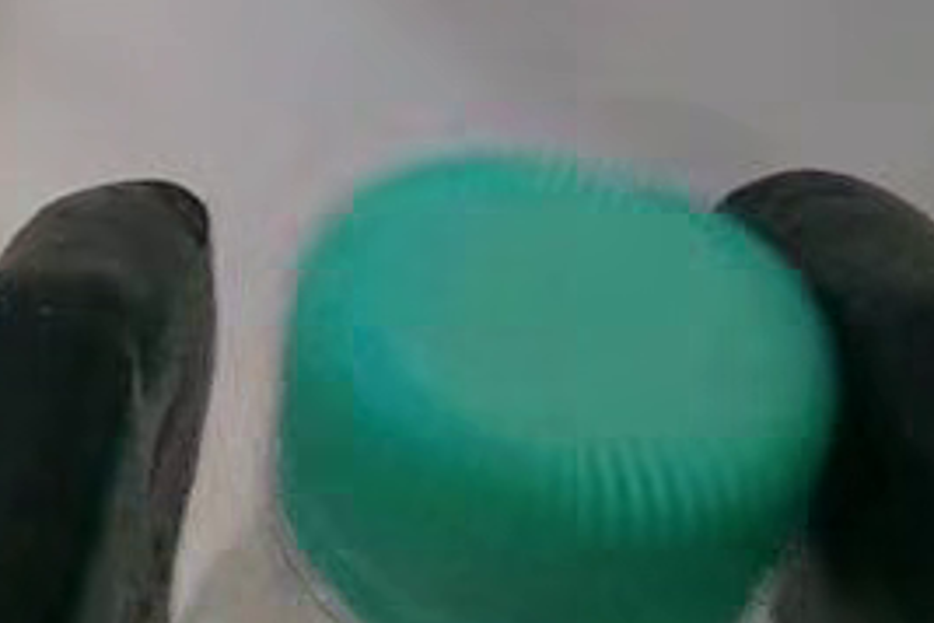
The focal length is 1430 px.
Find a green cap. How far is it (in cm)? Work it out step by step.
Location: (547, 414)
Endpoints: (281, 360), (809, 499)
Size in pixels = sqrt((809 - 281)^2 + (499 - 360)^2) = 546 px
Real size: about 3.0 cm
Distance = focal length * real size / size in pixels = 1430 * 3.0 / 546 = 7.9 cm
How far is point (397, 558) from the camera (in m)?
0.073
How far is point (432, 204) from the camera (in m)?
0.086
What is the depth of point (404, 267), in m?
0.082
